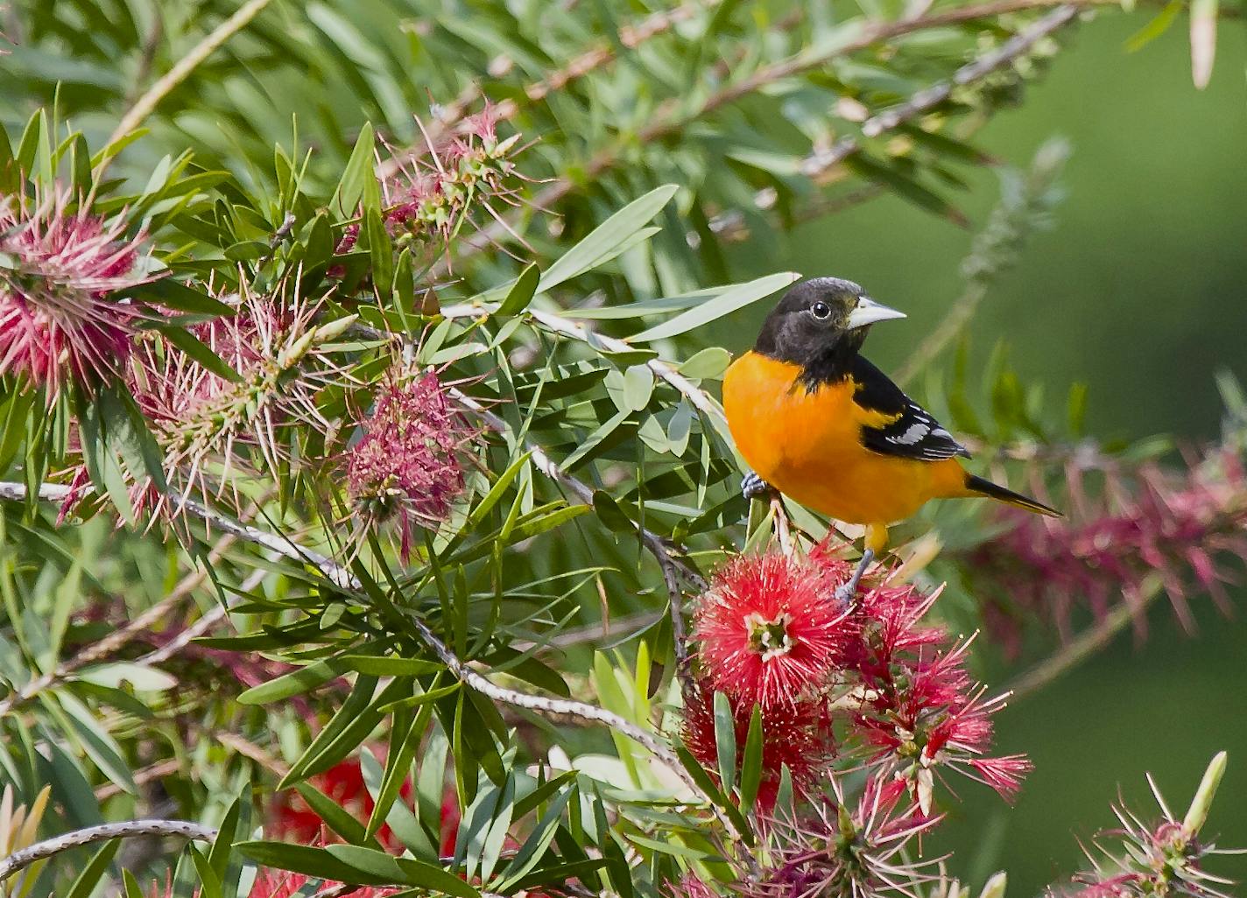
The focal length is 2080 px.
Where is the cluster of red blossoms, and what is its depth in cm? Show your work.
Position in the image: (841, 680)
Endpoints: (696, 610), (1028, 770)
Span in the image = sqrt((1028 - 696)^2 + (770 - 610)^2) = 369 px
True span: about 14.9 cm
Distance = focal length * true span / span in the image = 2080 * 14.9 / 369 = 84.0 cm
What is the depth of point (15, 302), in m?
0.728
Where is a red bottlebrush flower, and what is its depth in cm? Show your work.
Position in the image: (411, 455)
Endpoints: (405, 556), (428, 371)
Span in the image = sqrt((428 - 405)^2 + (556 - 371)^2) = 186 px
True span: about 7.1 cm
Distance = focal length * true span / span in the image = 2080 * 7.1 / 186 = 79.4 cm
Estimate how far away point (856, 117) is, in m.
1.225
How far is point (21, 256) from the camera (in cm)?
72.0
